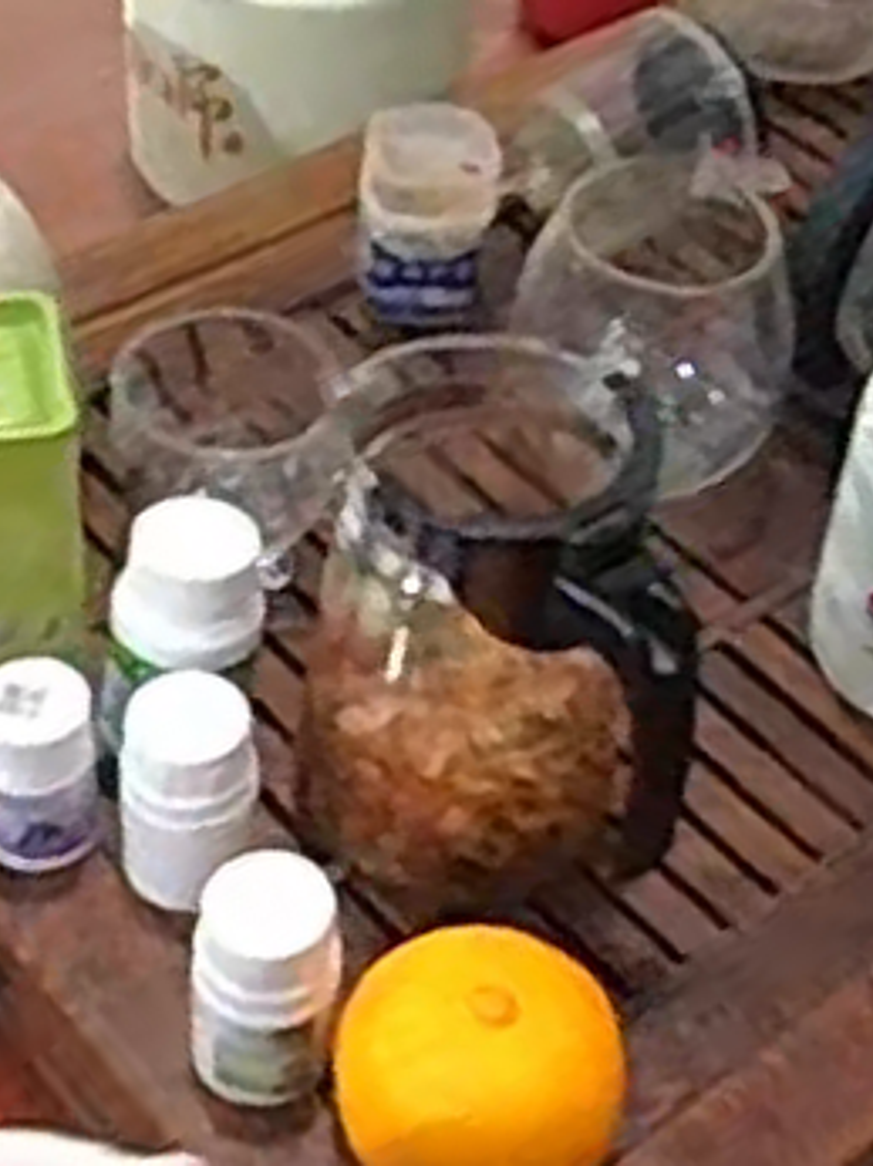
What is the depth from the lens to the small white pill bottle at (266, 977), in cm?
54.6
